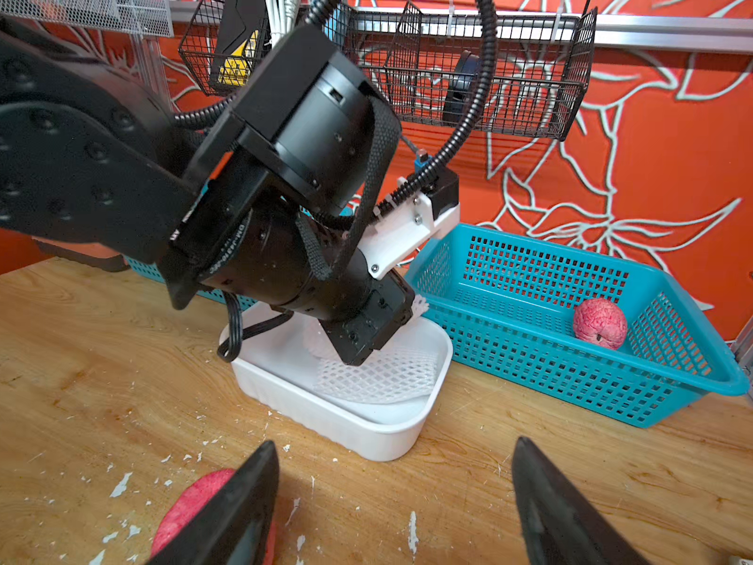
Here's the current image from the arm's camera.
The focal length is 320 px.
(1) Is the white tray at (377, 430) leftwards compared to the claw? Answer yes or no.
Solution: yes
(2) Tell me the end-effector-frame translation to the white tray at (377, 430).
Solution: 0.019 m left, 0.144 m down, 0.124 m forward
